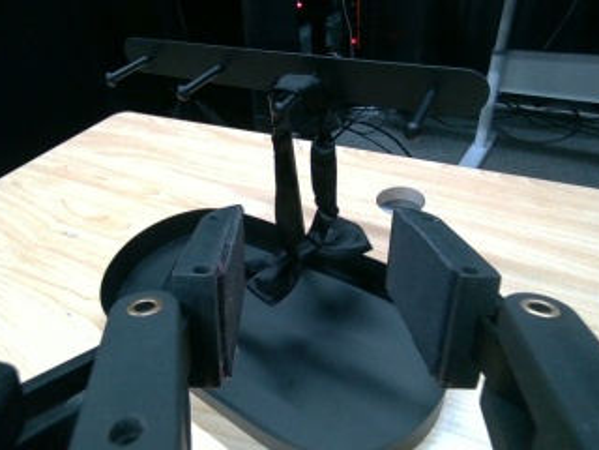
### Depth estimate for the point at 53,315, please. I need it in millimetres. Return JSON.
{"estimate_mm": 357}

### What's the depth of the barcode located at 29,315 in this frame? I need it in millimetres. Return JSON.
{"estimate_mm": null}

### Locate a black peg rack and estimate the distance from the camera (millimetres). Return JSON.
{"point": [306, 70], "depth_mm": 230}

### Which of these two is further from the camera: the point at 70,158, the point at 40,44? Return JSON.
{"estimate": "point at 40,44"}

